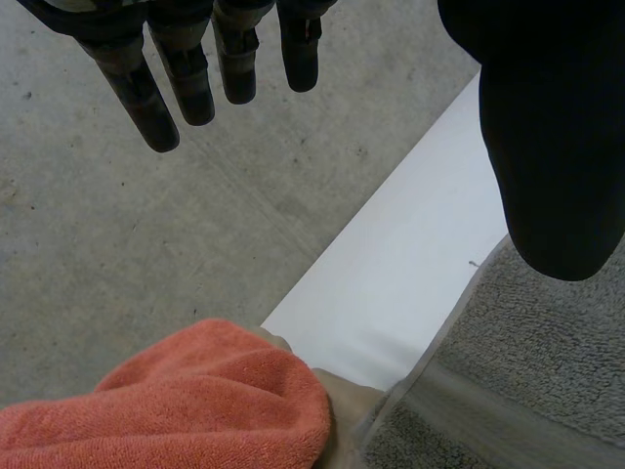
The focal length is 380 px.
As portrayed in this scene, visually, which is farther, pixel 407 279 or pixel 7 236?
pixel 7 236

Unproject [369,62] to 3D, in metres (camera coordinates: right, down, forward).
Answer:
(0.111, -0.347, 0.752)

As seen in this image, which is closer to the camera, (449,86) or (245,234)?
(245,234)

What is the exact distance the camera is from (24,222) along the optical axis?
0.538 meters

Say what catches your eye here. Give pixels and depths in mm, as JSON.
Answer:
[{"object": "orange towel", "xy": [186, 410], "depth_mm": 268}, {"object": "beige cloth", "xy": [346, 410], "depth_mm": 308}]

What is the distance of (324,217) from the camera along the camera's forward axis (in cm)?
71.3

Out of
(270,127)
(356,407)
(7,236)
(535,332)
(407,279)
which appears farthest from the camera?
(270,127)

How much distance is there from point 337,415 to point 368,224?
37.6 centimetres

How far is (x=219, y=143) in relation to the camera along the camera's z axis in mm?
643

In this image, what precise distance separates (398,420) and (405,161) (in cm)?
57.2

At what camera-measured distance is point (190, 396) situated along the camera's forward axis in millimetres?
279

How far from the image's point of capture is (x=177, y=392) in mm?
279

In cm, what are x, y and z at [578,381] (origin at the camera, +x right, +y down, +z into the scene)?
(14.9, 8.1, 21.4)

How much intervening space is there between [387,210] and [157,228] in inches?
14.45

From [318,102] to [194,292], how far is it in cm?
40.7

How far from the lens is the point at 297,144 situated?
2.279ft

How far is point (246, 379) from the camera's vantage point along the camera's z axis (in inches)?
12.51

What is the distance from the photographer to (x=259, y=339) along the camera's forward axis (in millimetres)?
378
